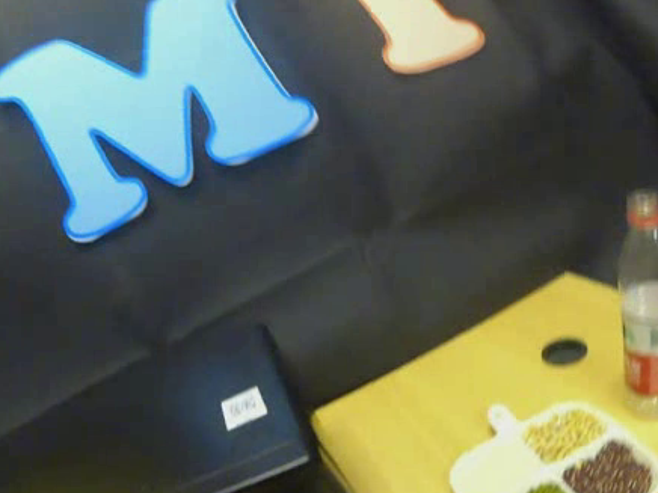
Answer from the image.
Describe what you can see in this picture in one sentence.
A yellow surface holds a clear plastic bottle and a white divided tray of what look like beans or grains, next to a dark box-like object with a white label, in front of a black backdrop with large blue and orange-edged letters.
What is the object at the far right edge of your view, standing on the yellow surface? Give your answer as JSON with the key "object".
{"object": "clear plastic bottle"}
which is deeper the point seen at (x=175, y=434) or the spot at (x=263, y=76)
Looks like the spot at (x=263, y=76).
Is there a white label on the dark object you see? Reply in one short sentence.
Yes, there is a white label on it.
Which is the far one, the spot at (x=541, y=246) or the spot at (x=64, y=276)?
That's the spot at (x=541, y=246).
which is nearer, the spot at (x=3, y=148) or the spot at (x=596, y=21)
The spot at (x=3, y=148) is closer to the camera.
